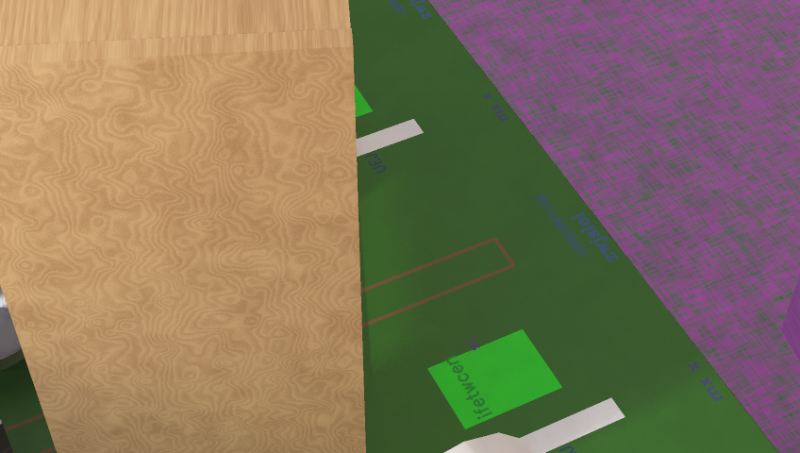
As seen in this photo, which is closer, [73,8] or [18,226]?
[73,8]

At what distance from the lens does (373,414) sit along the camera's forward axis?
46.71 inches

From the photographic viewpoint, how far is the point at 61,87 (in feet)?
2.38

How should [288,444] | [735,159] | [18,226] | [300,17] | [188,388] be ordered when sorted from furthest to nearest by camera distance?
[735,159] → [288,444] → [188,388] → [18,226] → [300,17]

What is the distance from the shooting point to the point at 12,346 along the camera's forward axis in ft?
4.02

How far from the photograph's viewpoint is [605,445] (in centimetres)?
116.7

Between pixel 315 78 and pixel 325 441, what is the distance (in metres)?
0.34

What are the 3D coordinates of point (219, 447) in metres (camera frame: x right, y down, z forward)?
(-0.124, 0.151, 0.992)

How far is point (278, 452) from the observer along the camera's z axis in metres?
1.00

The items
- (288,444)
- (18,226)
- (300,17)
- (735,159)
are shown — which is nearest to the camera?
(300,17)

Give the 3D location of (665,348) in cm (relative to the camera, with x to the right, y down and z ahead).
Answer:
(22.5, 10.4, 123.0)

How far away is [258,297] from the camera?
34.21 inches

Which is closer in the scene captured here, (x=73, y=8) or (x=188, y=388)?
(x=73, y=8)

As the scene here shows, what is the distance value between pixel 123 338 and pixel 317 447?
0.18 m

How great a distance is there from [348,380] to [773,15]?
6.567 ft

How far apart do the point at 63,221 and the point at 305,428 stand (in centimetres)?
25.8

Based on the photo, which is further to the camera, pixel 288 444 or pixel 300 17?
pixel 288 444

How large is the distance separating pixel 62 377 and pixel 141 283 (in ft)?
0.36

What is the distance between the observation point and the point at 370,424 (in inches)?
46.48

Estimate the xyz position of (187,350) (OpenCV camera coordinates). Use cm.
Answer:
(-13.3, 7.7, 90.4)

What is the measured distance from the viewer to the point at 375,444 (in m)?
1.17

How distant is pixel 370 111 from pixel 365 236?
6.25 inches

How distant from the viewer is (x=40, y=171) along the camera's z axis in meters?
0.77
